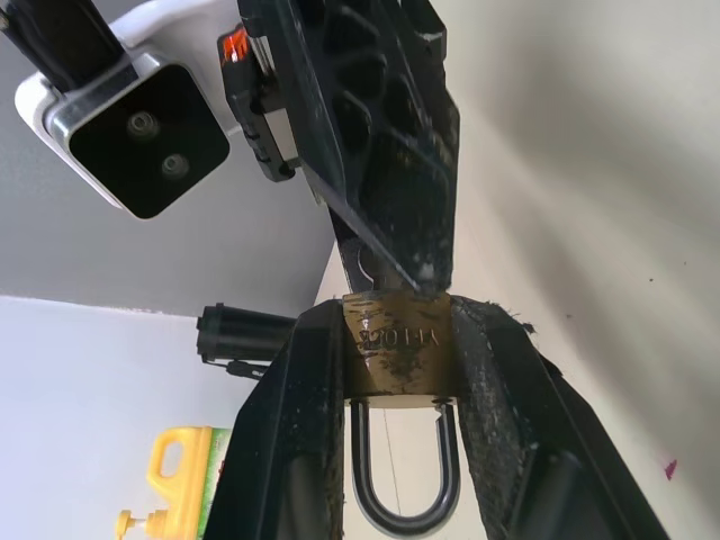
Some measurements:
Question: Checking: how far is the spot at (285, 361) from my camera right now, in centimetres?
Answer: About 7.4cm.

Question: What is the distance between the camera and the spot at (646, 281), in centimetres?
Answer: About 16.6cm.

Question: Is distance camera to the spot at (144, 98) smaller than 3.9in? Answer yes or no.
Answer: No.

